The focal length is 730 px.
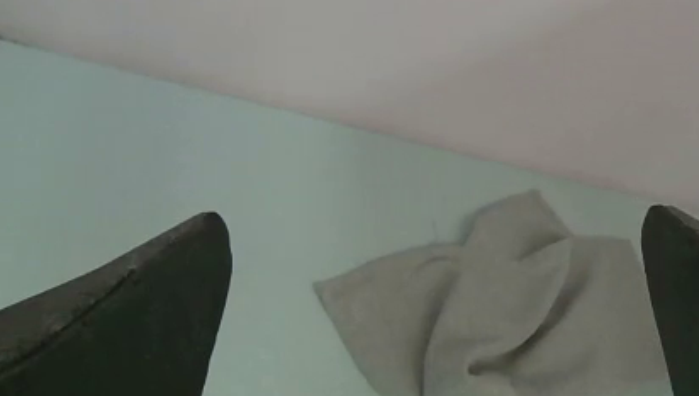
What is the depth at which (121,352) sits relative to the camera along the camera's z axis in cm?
10.9

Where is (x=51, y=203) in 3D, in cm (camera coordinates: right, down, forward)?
(-26.0, 0.3, 68.2)

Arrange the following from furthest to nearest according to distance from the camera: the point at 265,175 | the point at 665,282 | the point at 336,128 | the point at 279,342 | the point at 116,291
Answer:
the point at 336,128
the point at 265,175
the point at 279,342
the point at 665,282
the point at 116,291

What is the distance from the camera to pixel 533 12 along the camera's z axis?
2.509ft

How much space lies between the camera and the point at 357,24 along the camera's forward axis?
77.8 cm

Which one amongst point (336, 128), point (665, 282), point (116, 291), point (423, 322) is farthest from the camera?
point (336, 128)

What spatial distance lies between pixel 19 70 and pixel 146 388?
73.7 cm

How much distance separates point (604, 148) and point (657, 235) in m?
0.829

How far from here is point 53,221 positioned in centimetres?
67.1

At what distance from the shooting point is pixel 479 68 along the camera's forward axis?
2.689 feet

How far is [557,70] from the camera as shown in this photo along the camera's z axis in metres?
0.821

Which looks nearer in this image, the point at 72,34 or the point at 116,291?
the point at 116,291

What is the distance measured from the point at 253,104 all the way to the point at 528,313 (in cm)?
38.5

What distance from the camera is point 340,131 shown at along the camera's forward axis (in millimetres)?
869

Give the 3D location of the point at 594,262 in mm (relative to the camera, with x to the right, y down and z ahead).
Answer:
(295, 78, 855)

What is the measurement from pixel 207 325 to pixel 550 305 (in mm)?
667

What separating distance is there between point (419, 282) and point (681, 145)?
1.389 ft

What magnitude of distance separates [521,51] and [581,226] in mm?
243

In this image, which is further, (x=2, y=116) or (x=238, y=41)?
(x=238, y=41)

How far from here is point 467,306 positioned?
0.743 m

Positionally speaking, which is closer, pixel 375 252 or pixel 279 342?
pixel 279 342

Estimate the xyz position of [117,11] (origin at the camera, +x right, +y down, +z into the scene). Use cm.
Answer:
(-23.7, -19.4, 77.2)

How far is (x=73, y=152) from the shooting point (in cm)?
72.8
